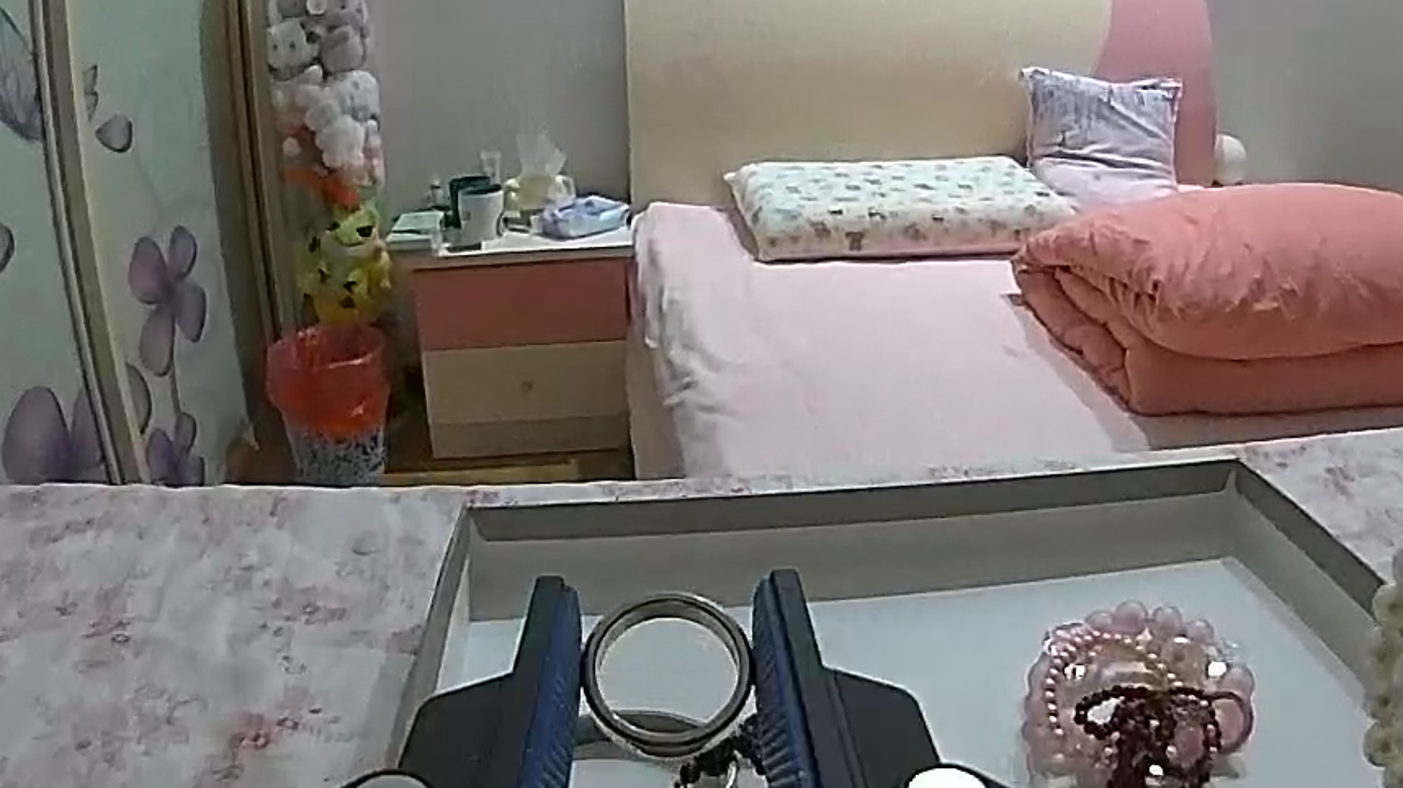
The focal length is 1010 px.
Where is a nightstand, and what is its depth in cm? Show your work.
Pixel: (520, 319)
Endpoints: (515, 234), (526, 456)
Size in the image = √((526 - 515)² + (456 - 234)²) = 222 px
Physical size ≈ 47.9 cm
Depth = focal length × physical size / size in the image = 1010 × 47.9 / 222 = 217.9 cm
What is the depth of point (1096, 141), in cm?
217.9
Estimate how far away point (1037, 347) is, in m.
1.480
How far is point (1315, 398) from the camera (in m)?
1.207
